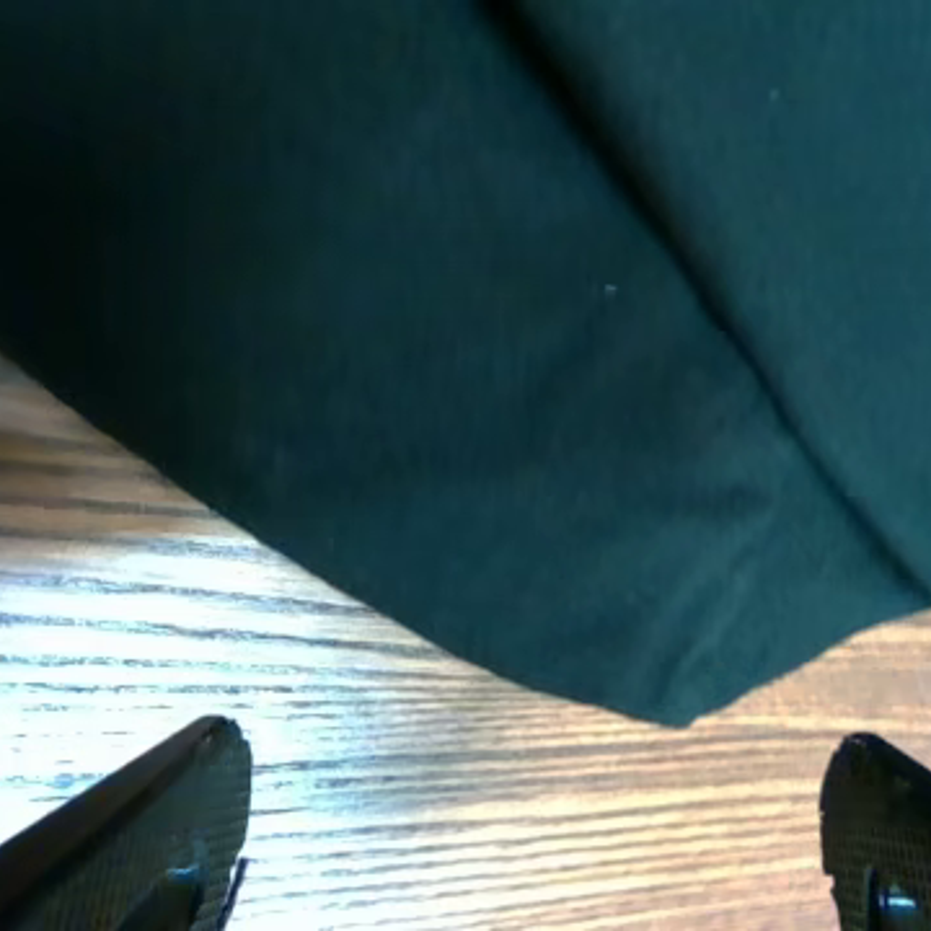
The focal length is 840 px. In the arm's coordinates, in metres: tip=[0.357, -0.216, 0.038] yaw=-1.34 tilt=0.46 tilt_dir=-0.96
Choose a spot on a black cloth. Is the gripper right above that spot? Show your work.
Black cloth: at (704, 327)
Going straight down, the gripper lands at: (426, 614)
Gap right in the picture ≈ 0.048 m
Gap up in the picture ≈ 0.042 m
Picture right, in the arm's axes = (cos(yaw), sin(yaw)) = (cos(-1.34), sin(-1.34)) = (0.229, -0.973)
Picture up, in the arm's axes = (-sin(yaw), cos(yaw)) = (0.973, 0.229)
Move = gap right · picture right + gap up · picture up = 0.048 · (0.229, -0.973) + 0.042 · (0.973, 0.229) = (0.052, -0.037) m
Target = tip + move = (0.357, -0.216) + (0.052, -0.037) = (0.409, -0.253) m
Distance to move = √(0.052² + (-0.037)²) = 0.064 m
Lined up (within 0.02 m)? 0.064 ≥ 0.02, so no
